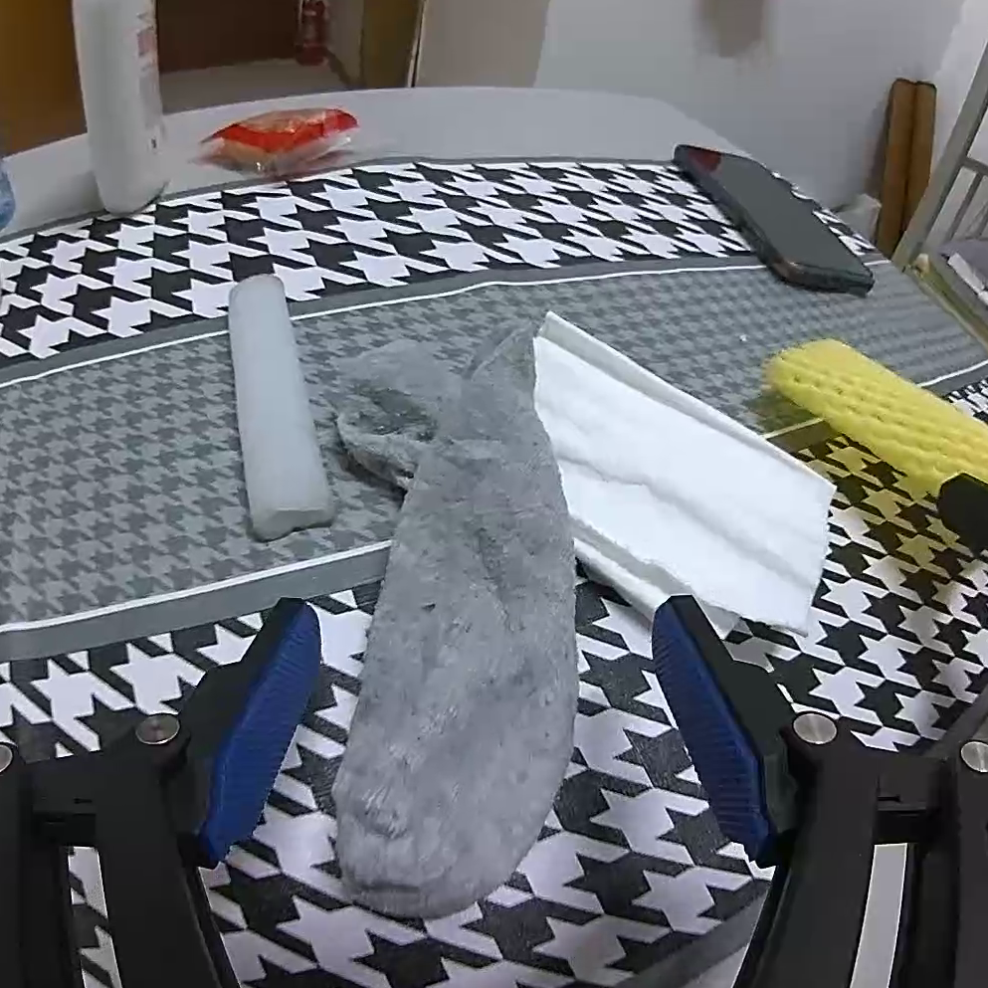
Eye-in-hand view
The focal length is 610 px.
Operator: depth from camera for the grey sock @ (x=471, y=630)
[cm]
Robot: 12.8 cm
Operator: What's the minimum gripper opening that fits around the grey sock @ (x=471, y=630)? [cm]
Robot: 4.6 cm
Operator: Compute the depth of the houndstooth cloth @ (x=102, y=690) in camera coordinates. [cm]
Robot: 12.1 cm
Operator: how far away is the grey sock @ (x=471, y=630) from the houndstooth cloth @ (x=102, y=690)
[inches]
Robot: 3.7 in
